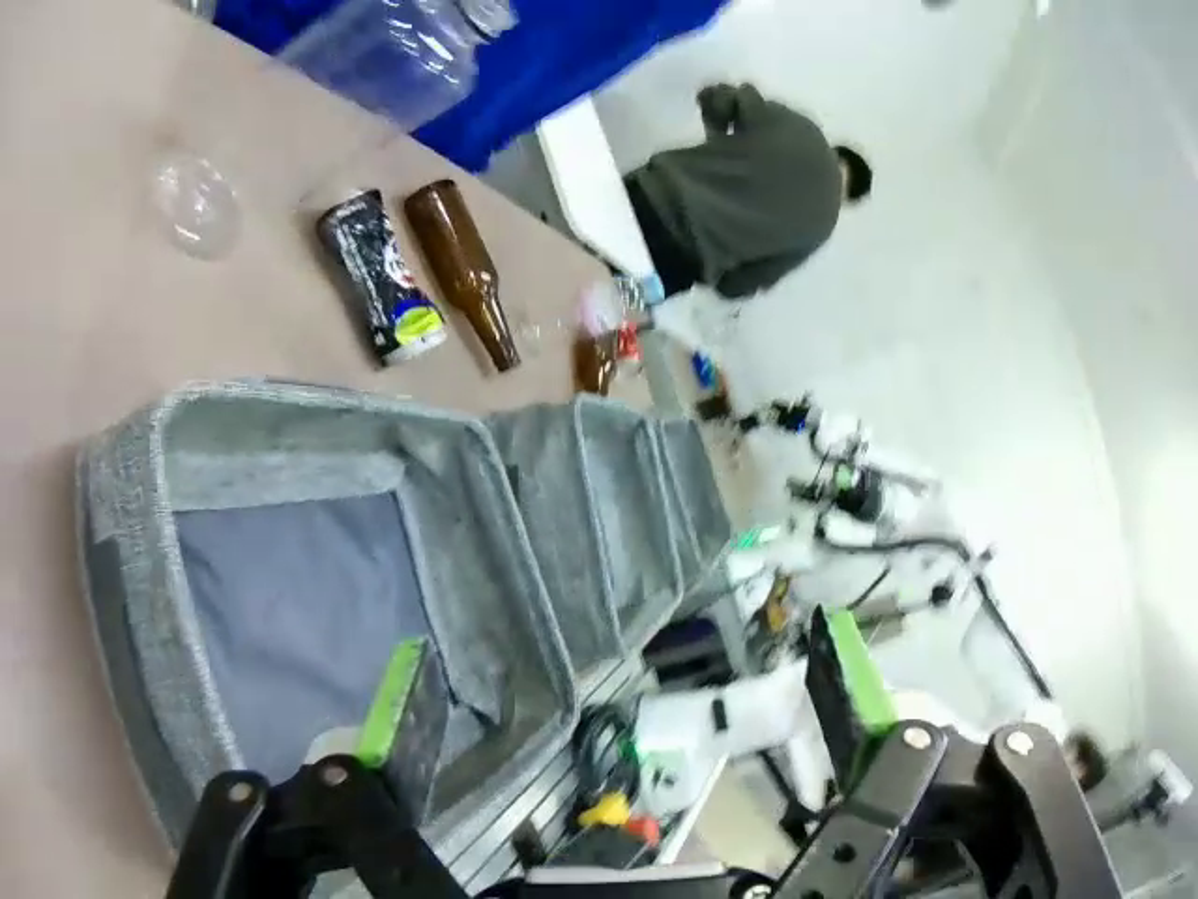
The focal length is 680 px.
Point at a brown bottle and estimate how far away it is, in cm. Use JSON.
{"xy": [452, 242], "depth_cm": 59.9}
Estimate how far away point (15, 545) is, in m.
0.202
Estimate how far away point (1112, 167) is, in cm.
202.1
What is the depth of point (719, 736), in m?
0.986
